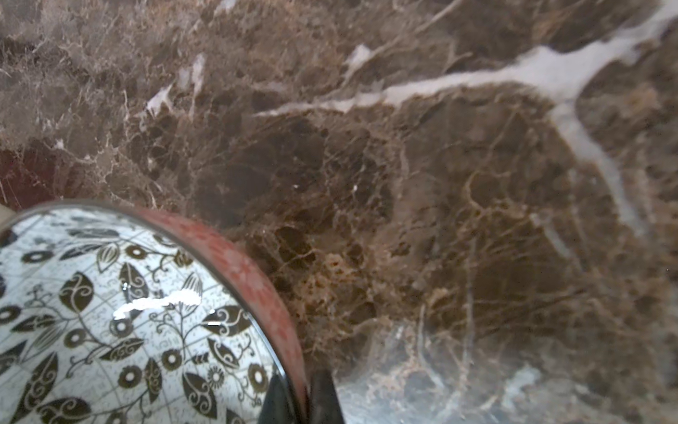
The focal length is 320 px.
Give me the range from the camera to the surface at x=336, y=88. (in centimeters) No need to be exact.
The camera is 12 cm from the surface at x=336, y=88.
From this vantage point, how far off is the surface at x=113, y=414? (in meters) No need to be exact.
Estimated at 0.12 m.
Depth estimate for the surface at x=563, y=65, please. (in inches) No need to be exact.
I'd say 4 in.
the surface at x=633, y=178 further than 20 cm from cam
nope
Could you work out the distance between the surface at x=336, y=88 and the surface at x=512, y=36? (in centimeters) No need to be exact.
That's roughly 5 cm.
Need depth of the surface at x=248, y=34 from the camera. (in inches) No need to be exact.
Estimated at 5 in.
